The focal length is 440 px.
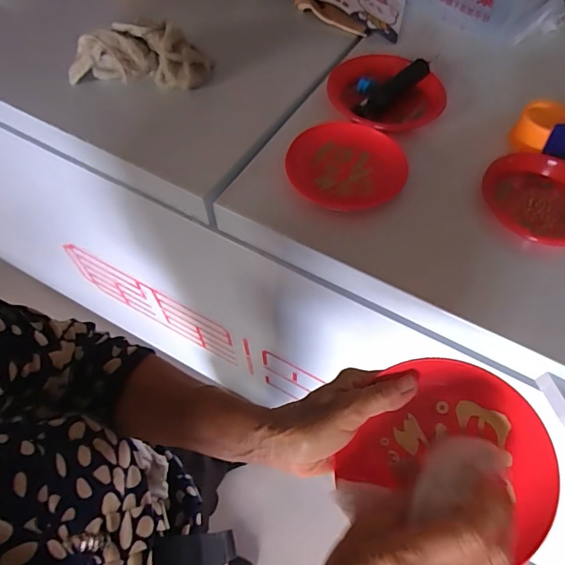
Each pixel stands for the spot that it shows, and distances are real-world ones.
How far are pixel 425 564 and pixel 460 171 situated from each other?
1.515 ft

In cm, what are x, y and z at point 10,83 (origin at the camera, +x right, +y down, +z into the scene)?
(-37.6, -27.9, 65.2)

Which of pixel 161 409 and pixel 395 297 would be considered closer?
pixel 161 409

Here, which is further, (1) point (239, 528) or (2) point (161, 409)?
(1) point (239, 528)

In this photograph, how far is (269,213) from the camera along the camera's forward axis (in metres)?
0.502

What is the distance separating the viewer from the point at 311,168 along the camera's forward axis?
0.544 metres

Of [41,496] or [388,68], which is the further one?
[388,68]

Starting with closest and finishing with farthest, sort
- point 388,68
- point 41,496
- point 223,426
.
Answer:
1. point 41,496
2. point 223,426
3. point 388,68

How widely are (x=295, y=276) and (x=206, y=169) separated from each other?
0.574 feet

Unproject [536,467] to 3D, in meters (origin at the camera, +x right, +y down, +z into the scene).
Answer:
(0.171, 0.125, 0.285)

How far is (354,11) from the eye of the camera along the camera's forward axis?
70.0cm

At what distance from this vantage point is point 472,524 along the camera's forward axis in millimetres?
240

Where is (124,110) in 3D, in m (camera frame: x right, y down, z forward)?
(-0.217, -0.242, 0.637)

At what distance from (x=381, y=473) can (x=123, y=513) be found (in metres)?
0.187

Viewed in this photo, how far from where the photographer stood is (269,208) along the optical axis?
50.4 cm

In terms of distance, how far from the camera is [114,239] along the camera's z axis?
3.864ft

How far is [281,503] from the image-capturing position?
46.09 inches

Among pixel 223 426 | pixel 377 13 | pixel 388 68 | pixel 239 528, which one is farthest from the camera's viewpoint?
pixel 239 528

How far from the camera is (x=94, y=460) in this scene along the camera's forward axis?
31.6 cm

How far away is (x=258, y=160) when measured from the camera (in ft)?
1.849

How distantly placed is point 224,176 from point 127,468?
343mm

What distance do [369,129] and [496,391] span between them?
15.36 inches

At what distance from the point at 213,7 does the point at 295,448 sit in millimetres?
753
